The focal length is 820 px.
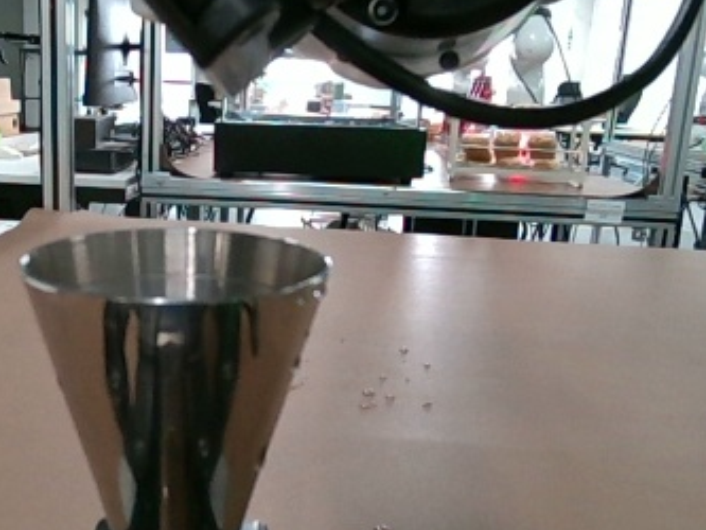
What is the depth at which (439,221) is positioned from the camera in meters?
1.961

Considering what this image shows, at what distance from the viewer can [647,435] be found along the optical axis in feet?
1.893

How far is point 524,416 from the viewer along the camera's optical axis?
592 millimetres

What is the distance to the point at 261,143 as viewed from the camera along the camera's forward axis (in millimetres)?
1849

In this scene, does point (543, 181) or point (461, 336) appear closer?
point (461, 336)

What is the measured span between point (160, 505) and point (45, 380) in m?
0.497

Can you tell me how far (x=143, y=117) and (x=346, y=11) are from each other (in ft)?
5.577

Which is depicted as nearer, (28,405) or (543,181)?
(28,405)

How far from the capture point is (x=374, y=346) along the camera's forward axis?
0.718m

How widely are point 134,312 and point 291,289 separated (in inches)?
0.87

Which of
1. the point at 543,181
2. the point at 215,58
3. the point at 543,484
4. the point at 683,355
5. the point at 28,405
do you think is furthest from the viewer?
the point at 543,181

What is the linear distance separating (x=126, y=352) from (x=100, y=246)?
0.117ft

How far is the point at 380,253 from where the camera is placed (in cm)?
111.6

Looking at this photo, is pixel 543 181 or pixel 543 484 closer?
pixel 543 484

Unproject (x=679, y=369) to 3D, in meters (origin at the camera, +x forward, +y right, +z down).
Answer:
(0.718, 0.265, 0.087)

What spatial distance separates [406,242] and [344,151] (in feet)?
2.400

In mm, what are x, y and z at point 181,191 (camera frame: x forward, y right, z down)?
(1800, -384, -163)

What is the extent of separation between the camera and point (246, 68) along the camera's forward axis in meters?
0.219

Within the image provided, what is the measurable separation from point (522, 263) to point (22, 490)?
80.5 centimetres

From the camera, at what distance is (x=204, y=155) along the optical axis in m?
2.206

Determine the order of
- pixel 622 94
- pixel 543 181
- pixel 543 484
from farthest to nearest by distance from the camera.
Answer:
pixel 543 181 > pixel 543 484 > pixel 622 94

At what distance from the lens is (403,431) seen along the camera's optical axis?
54.7cm

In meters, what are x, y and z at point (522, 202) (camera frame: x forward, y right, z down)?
(1.870, 0.361, -0.136)
